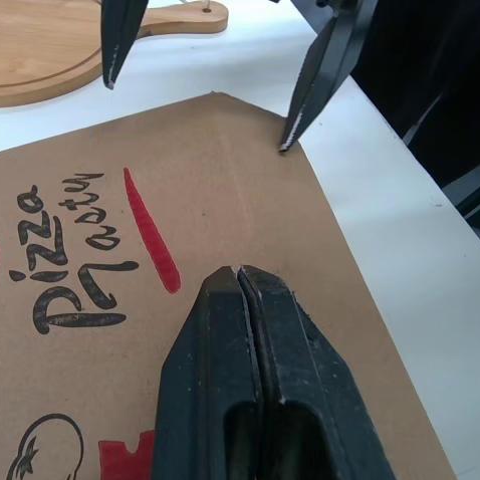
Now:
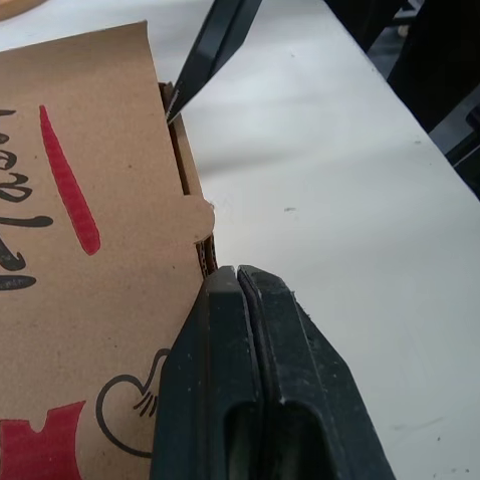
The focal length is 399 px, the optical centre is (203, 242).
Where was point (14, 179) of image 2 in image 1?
[104, 231]
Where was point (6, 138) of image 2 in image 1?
[96, 196]
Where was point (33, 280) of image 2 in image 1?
[123, 317]
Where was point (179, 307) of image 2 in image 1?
hidden
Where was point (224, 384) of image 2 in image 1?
on the gripper
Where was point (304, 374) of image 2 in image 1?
on the gripper
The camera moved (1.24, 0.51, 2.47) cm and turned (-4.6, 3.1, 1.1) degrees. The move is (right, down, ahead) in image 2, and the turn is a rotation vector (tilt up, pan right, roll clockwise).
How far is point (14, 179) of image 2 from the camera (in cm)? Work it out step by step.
In image 1: (104, 231)
Lens distortion: small
Without the rotation = (104, 231) rotated by (4.6, -3.1, -1.1) degrees = (80, 201)
Parallax in x = 80 - 14 = 66 px
Pixels from centre = 80 - 203 = -123 px
Depth = (focal length * move right - pixels from centre * move ahead) / parallax = (399 * 1.24 - (-123) * 2.47) / 66 = (494.76 - (-303.81)) / 66 = 798.57 / 66 = 12.1 cm
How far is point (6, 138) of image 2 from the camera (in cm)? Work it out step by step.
In image 1: (96, 196)
Lens distortion: small
Without the rotation = (96, 196) rotated by (4.6, -3.1, -1.1) degrees = (70, 164)
Parallax in x = 70 - 6 = 64 px
Pixels from centre = 70 - 203 = -133 px
Depth = (focal length * move right - pixels from centre * move ahead) / parallax = (399 * 1.24 - (-133) * 2.47) / 64 = (494.76 - (-328.51)) / 64 = 823.27 / 64 = 12.9 cm
